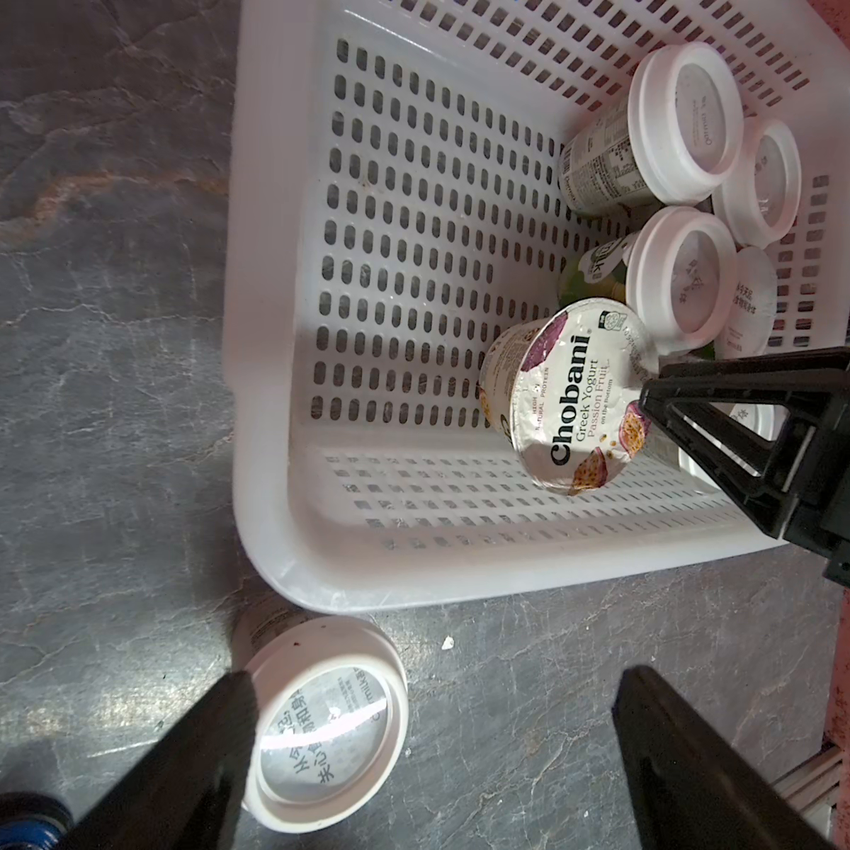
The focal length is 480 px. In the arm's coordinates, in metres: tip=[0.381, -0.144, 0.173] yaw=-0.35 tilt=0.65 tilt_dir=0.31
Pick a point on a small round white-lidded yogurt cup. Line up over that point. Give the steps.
Small round white-lidded yogurt cup: pixel (326, 668)
Where the gripper would land: (341, 587)
Gap right in the picture ≈ 0.003 m
Gap up in the picture ≈ -0.038 m
Picture right, in the arm's axes = (cos(yaw), sin(yaw)) = (cos(-0.35), sin(-0.35)) = (0.939, -0.343)
Picture up, in the arm's axes = (-sin(yaw), cos(yaw)) = (0.343, 0.939)
Move = gap right * picture right + gap up * picture up = 0.003 * (0.939, -0.343) + (-0.038) * (0.343, 0.939) = (-0.010, -0.037) m
Target = tip + move = (0.381, -0.144) + (-0.010, -0.037) = (0.371, -0.181) m
Distance to move = sqrt((-0.010)^2 + (-0.037)^2) = 0.038 m
Lined up already (within 0.02 m)? 0.038 >= 0.02, so no
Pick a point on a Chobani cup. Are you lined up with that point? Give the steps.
Chobani cup: pixel (567, 373)
Where the gripper would land: (341, 587)
Gap right in the picture ≈ 0.131 m
Gap up in the picture ≈ 0.060 m
Picture right, in the arm's axes = (cos(yaw), sin(yaw)) = (cos(-0.35), sin(-0.35)) = (0.939, -0.343)
Picture up, in the arm's axes = (-sin(yaw), cos(yaw)) = (0.343, 0.939)
Move = gap right * picture right + gap up * picture up = 0.131 * (0.939, -0.343) + 0.060 * (0.343, 0.939) = (0.144, 0.011) m
Target = tip + move = (0.381, -0.144) + (0.144, 0.011) = (0.525, -0.133) m
Distance to move = sqrt(0.144^2 + 0.011^2) = 0.144 m
Lined up (within 0.02 m)? 0.144 >= 0.02, so no
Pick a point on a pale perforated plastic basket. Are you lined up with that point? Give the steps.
Pale perforated plastic basket: pixel (406, 234)
Where the gripper would land: (341, 587)
Gap right in the picture ≈ 0.073 m
Gap up in the picture ≈ 0.128 m
Picture right, in the arm's axes = (cos(yaw), sin(yaw)) = (cos(-0.35), sin(-0.35)) = (0.939, -0.343)
Picture up, in the arm's axes = (-sin(yaw), cos(yaw)) = (0.343, 0.939)
Move = gap right * picture right + gap up * picture up = 0.073 * (0.939, -0.343) + 0.128 * (0.343, 0.939) = (0.112, 0.095) m
Target = tip + move = (0.381, -0.144) + (0.112, 0.095) = (0.493, -0.049) m
Distance to move = sqrt(0.112^2 + 0.095^2) = 0.147 m
Lined up (within 0.02 m)? 0.147 >= 0.02, so no
